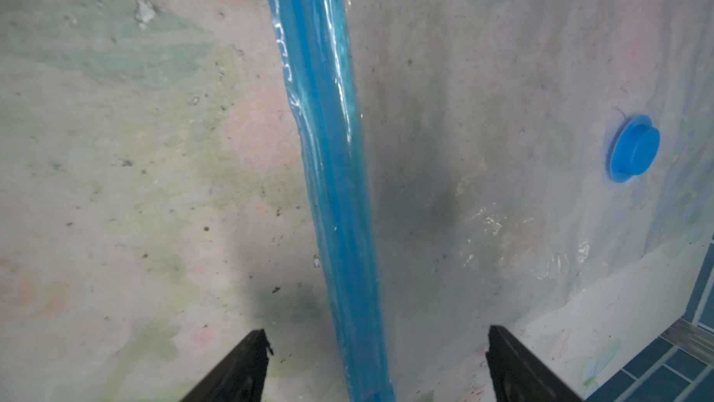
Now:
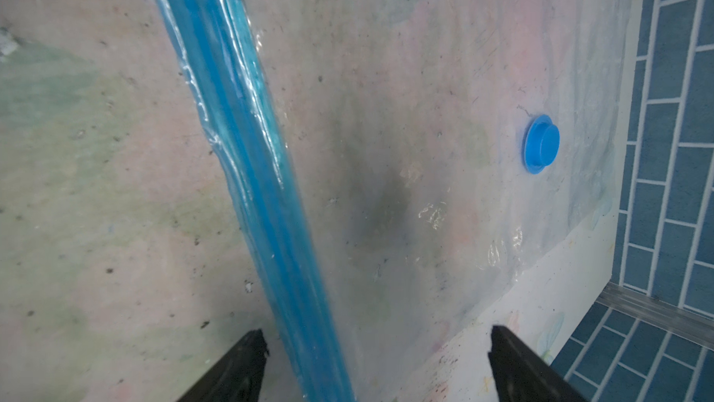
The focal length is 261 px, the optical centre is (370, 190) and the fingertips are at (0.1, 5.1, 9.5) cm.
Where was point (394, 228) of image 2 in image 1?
[458, 225]
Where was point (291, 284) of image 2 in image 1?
[348, 259]
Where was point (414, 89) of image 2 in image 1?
[504, 80]
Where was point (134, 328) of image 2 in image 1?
[220, 282]
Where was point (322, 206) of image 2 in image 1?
[392, 193]
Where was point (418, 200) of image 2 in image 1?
[487, 199]
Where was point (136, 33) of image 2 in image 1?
[249, 6]
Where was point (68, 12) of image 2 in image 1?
out of view
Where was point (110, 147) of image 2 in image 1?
[217, 115]
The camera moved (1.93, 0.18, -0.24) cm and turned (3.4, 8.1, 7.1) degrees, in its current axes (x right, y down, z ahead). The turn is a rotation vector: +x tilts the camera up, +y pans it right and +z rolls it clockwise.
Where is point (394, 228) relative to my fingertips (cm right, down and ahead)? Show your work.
Match in image 1: (458, 225)
Lens distortion: small
Corrected for the turn = (458, 225) rotated by (-3.4, -8.1, -7.1) degrees = (424, 231)
Parallax in x = 424 - 394 = 30 px
Pixels from centre = 424 - 370 = 54 px
Depth = (focal length * move right - pixels from centre * move ahead) / parallax = (261 * 1.93 - 54 * (-0.24)) / 30 = (503.73 - (-12.96)) / 30 = 516.69 / 30 = 17.2 cm
Right of the camera: about 1.6 cm
Down from the camera: about 2.3 cm
From the fingertips = (right, down, depth) - fingertips = (1.6, 2.3, 17.2) - (0.1, 5.1, 9.5) = (1.5, -2.8, 7.7) cm
Would closing now pinch that exact spot? no
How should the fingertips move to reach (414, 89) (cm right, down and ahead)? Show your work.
Match in image 1: (504, 80)
Lens distortion: small
Corrected for the turn = (504, 80) rotated by (-3.4, -8.1, -7.1) degrees = (446, 91)
Parallax in x = 446 - 414 = 32 px
Pixels from centre = 446 - 370 = 76 px
Depth = (focal length * move right - pixels from centre * move ahead) / parallax = (261 * 1.93 - 76 * (-0.24)) / 32 = (503.73 - (-18.24)) / 32 = 521.97 / 32 = 16.3 cm
Right of the camera: about 2.8 cm
Down from the camera: about -5.9 cm
From the fingertips = (right, down, depth) - fingertips = (2.8, -5.9, 16.3) - (0.1, 5.1, 9.5) = (2.7, -11.0, 6.8) cm
Would closing now pinch that exact spot? no
